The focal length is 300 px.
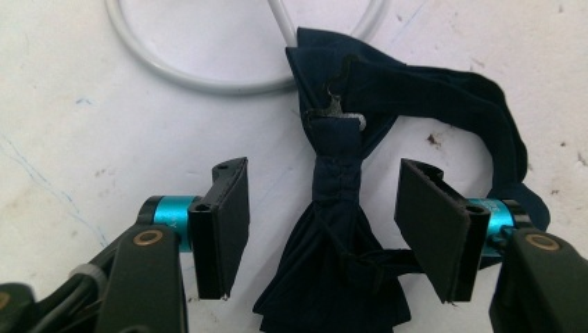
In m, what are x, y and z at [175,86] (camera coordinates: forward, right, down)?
(0.134, -0.053, -0.036)

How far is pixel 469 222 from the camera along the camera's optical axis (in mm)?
62

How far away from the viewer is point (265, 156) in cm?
12.6

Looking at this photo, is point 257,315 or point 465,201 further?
point 257,315

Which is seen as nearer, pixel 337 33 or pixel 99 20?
pixel 337 33

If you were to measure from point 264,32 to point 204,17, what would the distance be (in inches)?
1.17

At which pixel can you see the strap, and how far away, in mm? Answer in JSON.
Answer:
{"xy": [443, 104], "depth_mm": 115}

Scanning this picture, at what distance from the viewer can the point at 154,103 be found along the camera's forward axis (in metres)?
0.13

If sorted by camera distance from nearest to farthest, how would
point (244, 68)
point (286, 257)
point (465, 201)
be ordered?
point (465, 201) < point (286, 257) < point (244, 68)

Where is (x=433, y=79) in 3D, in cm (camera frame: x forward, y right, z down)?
(10.3, 4.8, -3.0)

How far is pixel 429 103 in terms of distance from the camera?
11.4 centimetres

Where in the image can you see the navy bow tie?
[333, 229]

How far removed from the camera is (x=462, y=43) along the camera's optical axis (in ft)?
0.43

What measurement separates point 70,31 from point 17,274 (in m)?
0.11

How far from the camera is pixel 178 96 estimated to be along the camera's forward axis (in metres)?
0.13

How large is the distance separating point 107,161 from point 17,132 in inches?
1.78

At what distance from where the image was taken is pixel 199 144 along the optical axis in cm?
12.8

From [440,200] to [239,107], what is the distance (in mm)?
90

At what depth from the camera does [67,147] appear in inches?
5.13
